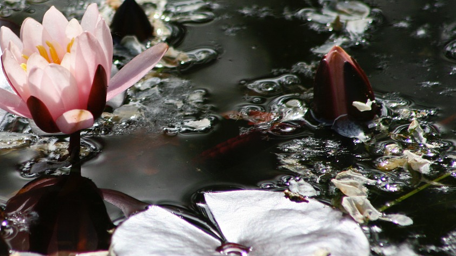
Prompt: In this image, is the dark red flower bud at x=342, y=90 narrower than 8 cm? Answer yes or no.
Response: yes

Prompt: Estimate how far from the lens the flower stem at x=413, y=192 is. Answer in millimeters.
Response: ~490 mm

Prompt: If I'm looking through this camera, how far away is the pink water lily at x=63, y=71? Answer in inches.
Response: ~18.4 in

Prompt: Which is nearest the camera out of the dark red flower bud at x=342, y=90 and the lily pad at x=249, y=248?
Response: the lily pad

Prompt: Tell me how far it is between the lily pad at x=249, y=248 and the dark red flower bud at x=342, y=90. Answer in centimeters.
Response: ~12.3 cm

